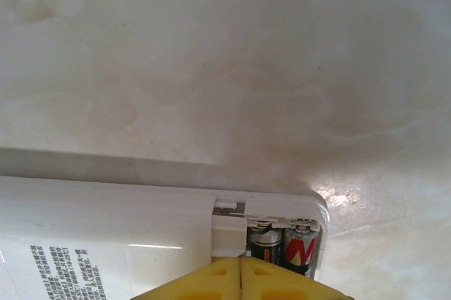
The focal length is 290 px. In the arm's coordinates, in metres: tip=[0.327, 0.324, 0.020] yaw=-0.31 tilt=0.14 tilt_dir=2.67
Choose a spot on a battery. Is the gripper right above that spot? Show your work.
Battery: at (300, 239)
Spot straight below the gripper: (243, 245)
Offset right in the picture ~ 0.017 m
Offset up in the picture ~ 0.015 m
Picture right, in the arm's axes = (cos(yaw), sin(yaw)) = (cos(-0.31), sin(-0.31)) = (0.952, -0.305)
Picture up, in the arm's axes = (-sin(yaw), cos(yaw)) = (0.305, 0.952)
Move = offset right * picture right + offset up * picture up = 0.017 * (0.952, -0.305) + 0.015 * (0.305, 0.952) = (0.021, 0.009) m
Target = tip + move = (0.327, 0.324) + (0.021, 0.009) = (0.348, 0.333) m
Length of the move = sqrt(0.021**2 + 0.009**2) = 0.023 m
Lined up (within 0.02 m)? 0.023 >= 0.02, so no
